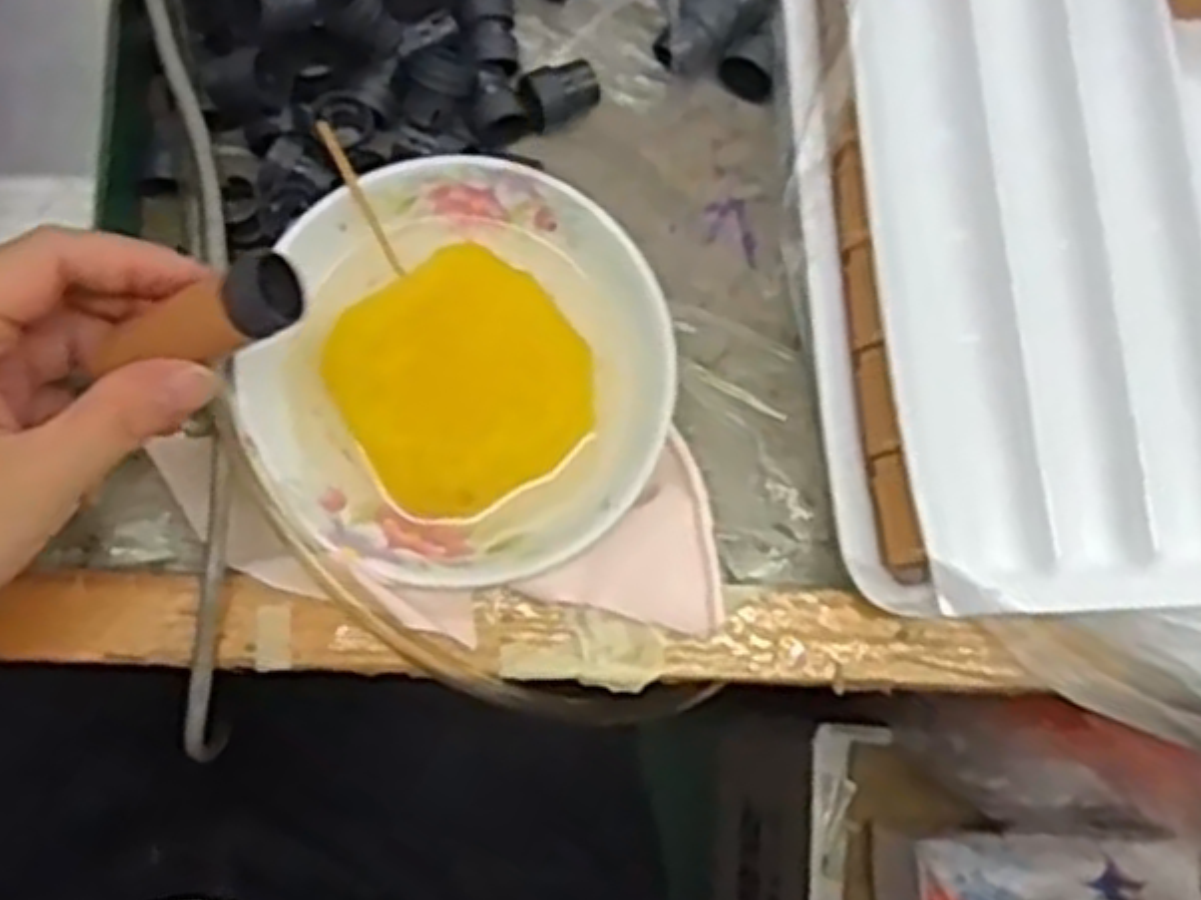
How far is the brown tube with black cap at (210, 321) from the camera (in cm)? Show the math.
Opposite edges: (92, 375), (294, 268)
Real size: about 5.9 cm
Size in the image = sqrt((294 - 92)^2 + (375 - 268)^2) = 229 px
Focal length: about 1370 px
Depth = focal length * real size / size in the image = 1370 * 5.9 / 229 = 35.3 cm
